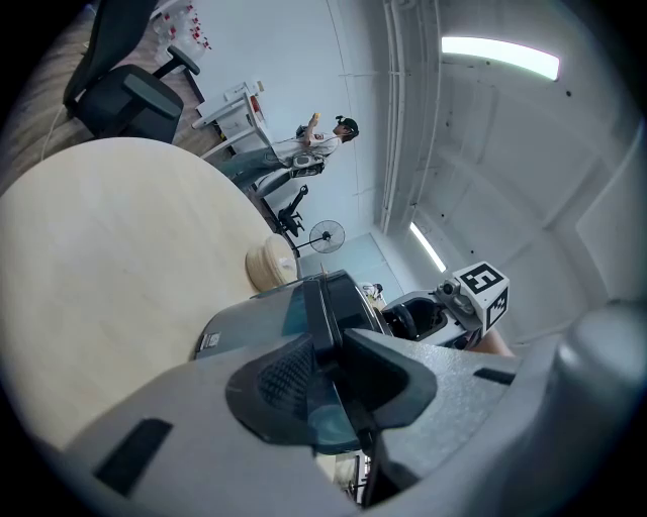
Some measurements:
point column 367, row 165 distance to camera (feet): 9.9
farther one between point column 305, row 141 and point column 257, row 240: point column 305, row 141
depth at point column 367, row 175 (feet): 10.6
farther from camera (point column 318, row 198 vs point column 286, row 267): point column 318, row 198
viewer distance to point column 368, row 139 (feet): 8.3
